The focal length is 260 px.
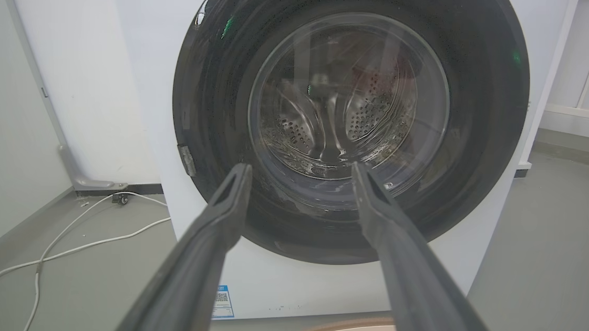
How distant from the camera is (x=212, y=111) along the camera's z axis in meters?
0.360

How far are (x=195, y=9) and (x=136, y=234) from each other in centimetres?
86.4

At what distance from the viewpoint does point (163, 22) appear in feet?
1.076

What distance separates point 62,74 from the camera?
2.975 feet

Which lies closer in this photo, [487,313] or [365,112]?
[365,112]

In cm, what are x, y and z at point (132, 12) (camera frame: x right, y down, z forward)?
(-20.8, -19.6, 32.3)

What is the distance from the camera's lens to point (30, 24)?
0.828 m

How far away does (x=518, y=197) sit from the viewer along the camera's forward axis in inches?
38.60

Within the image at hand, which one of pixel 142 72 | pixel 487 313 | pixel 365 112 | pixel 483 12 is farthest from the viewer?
pixel 487 313

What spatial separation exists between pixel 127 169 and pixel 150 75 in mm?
895

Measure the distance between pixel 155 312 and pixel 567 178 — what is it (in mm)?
1622

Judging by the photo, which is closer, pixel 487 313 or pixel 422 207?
pixel 422 207

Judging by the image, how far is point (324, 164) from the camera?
478 mm

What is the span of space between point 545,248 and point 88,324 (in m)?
1.298

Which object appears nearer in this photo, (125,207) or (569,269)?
(569,269)

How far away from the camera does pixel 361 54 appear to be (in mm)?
371

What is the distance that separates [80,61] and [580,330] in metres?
1.628

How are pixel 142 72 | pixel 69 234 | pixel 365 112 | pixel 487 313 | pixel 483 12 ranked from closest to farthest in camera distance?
pixel 483 12, pixel 142 72, pixel 365 112, pixel 487 313, pixel 69 234

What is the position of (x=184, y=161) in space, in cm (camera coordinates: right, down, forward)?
(-15.9, -0.7, 38.0)

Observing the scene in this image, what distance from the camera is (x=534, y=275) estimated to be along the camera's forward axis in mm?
670

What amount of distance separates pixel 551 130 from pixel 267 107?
72.01 inches

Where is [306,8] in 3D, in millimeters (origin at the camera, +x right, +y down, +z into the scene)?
(15, -195, 308)

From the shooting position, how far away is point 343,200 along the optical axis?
465 millimetres
